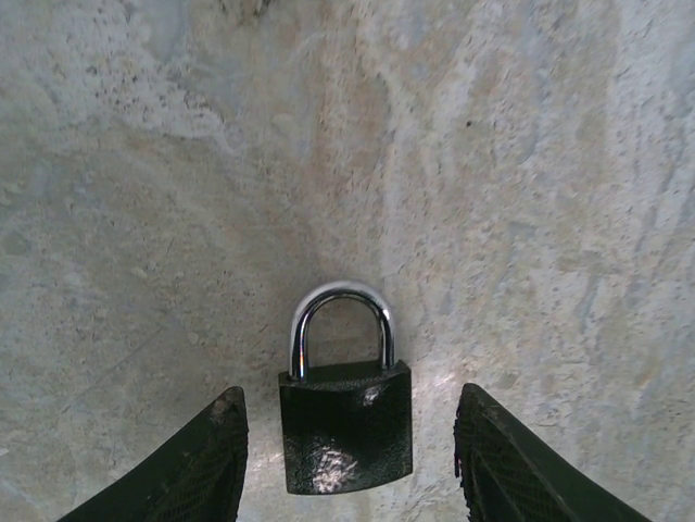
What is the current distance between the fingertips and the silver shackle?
2.8 cm.

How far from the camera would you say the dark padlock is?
The dark padlock sits about 9.8 cm away.

